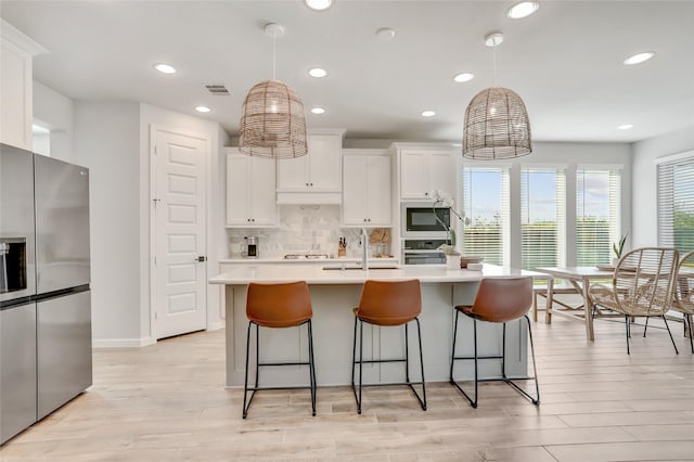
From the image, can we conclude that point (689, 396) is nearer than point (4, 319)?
No

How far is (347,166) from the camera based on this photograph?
491cm

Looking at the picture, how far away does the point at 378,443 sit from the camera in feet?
6.68

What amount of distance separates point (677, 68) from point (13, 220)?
5.10 m

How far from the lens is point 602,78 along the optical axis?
3.26 m

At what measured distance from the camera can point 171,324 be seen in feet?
13.4

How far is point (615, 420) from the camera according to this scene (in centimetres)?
226

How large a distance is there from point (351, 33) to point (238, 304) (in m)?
2.13

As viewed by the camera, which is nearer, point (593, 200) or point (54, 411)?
point (54, 411)

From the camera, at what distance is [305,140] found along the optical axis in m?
2.46

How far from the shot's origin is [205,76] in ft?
10.5

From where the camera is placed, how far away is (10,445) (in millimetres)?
2031

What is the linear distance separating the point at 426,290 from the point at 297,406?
1288mm

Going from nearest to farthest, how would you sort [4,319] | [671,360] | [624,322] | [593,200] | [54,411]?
1. [4,319]
2. [54,411]
3. [671,360]
4. [624,322]
5. [593,200]

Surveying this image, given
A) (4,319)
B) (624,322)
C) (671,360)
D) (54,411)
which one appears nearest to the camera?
(4,319)

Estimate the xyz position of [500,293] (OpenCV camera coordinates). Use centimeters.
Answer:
(105, 43, 242)

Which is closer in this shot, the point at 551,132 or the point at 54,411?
the point at 54,411

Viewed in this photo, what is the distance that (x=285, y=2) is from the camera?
216 centimetres

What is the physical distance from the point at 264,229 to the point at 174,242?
4.26 feet

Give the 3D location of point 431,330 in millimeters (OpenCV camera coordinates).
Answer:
(676, 798, 2850)

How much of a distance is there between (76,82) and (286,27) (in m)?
2.32

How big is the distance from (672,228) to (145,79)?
6854mm

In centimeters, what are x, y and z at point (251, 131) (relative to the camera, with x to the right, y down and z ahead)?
(-62, -64, 229)
